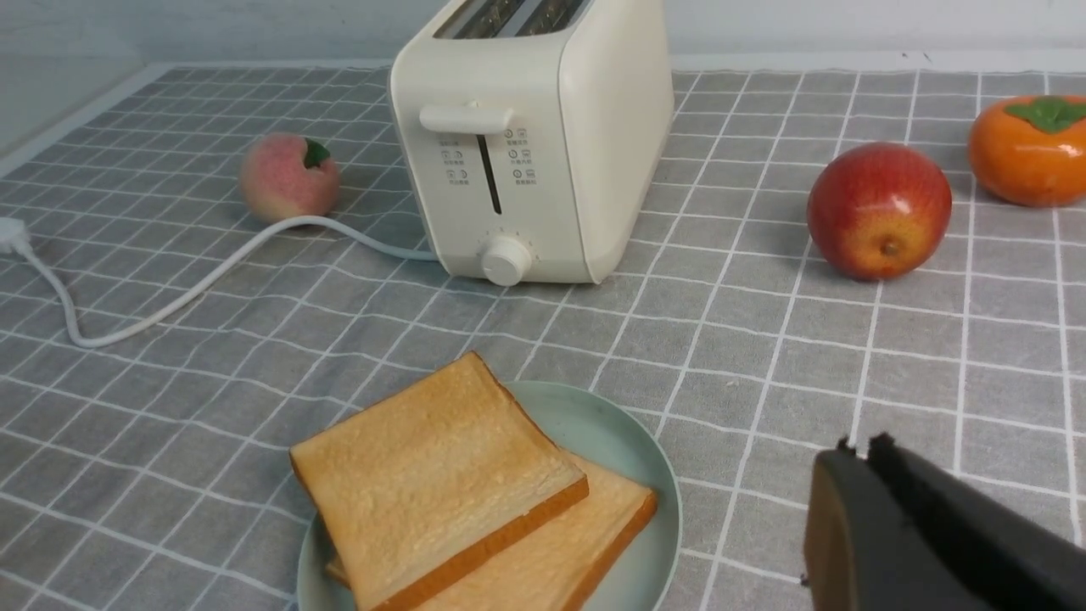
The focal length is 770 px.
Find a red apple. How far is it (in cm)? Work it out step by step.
Position in the image: (880, 200)
Edges: (846, 275), (909, 148)
Apparent size = sqrt((909 - 846)^2 + (275 - 148)^2) = 142 px
Physical size ≈ 8.2 cm
Depth = focal length * physical size / apparent size = 770 * 8.2 / 142 = 44.5 cm
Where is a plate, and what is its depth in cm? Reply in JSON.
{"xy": [582, 421], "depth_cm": 43.0}
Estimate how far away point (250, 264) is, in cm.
63.9
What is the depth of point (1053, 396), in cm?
39.8
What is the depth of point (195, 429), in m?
0.495
